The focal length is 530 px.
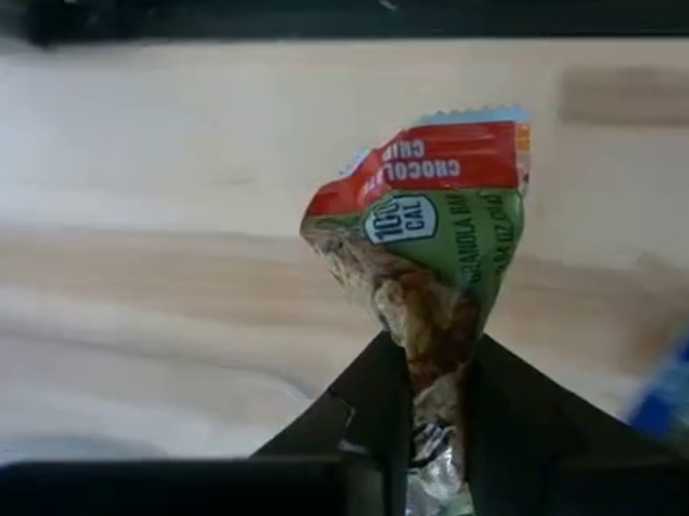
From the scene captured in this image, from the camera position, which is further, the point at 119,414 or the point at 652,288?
the point at 119,414

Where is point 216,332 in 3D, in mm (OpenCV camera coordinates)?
(-50, 29, 213)

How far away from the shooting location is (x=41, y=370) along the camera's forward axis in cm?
24.9

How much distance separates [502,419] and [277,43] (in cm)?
15.1

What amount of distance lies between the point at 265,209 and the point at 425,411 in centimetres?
12.2

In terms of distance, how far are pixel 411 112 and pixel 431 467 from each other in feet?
0.376

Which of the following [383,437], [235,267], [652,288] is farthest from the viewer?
[235,267]

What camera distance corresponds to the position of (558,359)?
17.1 centimetres

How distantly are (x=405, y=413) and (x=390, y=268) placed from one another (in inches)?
0.92

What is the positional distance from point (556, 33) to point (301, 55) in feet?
0.266

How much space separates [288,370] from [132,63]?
0.128m

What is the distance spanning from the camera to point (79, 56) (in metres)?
0.207

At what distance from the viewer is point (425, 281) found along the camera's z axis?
3.41 inches

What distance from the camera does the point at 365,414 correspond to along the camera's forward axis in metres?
0.067

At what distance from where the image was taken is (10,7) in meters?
0.197

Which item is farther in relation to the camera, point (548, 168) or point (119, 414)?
point (119, 414)

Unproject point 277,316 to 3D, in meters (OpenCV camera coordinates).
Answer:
(-0.025, 0.022, 0.203)

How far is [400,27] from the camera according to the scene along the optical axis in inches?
6.53

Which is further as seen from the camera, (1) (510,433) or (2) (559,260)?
(2) (559,260)

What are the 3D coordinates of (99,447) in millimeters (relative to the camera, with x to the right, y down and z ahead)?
(-110, 86, 247)

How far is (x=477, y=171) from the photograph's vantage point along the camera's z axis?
3.52 inches

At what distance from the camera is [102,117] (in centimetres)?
21.0

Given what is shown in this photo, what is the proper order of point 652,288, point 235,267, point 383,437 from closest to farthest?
point 383,437, point 652,288, point 235,267
